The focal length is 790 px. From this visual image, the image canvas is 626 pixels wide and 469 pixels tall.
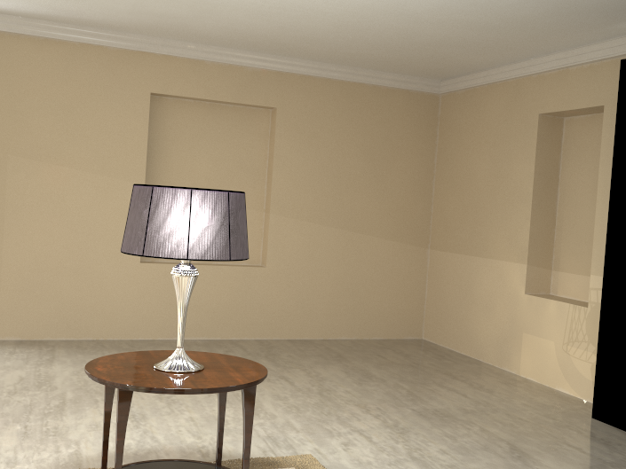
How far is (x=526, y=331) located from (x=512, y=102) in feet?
5.79

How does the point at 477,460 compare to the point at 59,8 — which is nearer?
the point at 477,460

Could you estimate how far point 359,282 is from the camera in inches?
272

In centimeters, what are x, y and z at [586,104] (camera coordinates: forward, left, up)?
(522, -184, 88)

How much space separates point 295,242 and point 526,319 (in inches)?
80.7

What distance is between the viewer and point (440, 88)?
7035mm

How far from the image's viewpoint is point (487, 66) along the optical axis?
6247mm

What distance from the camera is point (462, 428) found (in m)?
4.24

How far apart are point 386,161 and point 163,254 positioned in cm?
440

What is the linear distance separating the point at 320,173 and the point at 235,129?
2.62 ft

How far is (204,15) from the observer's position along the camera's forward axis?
208 inches

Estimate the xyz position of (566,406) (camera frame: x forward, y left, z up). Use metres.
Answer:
(4.89, -1.60, -1.09)

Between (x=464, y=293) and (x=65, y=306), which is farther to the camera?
(x=464, y=293)

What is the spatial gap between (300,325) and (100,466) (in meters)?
3.50

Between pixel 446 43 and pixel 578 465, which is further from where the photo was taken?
pixel 446 43

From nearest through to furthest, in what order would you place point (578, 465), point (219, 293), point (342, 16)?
point (578, 465)
point (342, 16)
point (219, 293)

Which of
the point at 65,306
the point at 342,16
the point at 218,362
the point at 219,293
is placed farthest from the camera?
the point at 219,293

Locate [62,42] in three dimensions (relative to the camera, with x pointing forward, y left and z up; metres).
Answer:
(5.96, 1.86, 1.43)

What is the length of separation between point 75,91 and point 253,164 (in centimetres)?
152

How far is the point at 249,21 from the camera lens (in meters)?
5.35

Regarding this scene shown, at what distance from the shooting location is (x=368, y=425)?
4211 millimetres

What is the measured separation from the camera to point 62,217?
19.8 feet

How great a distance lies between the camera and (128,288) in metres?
6.23
